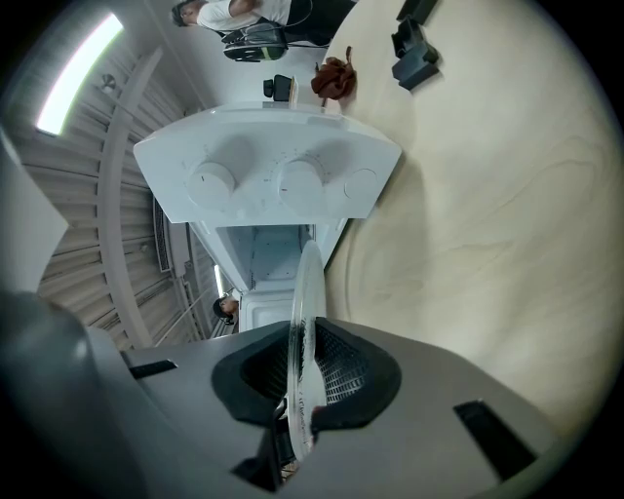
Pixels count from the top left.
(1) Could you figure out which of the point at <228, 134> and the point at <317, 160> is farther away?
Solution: The point at <317, 160>
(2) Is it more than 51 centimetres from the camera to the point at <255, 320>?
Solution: No
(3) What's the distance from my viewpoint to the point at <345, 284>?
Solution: About 29.5 centimetres
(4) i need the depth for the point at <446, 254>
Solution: About 10.0 centimetres
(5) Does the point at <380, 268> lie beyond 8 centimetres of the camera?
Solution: Yes
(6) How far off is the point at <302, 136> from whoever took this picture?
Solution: About 9.7 centimetres
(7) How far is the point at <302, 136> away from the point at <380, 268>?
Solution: About 17.8 centimetres
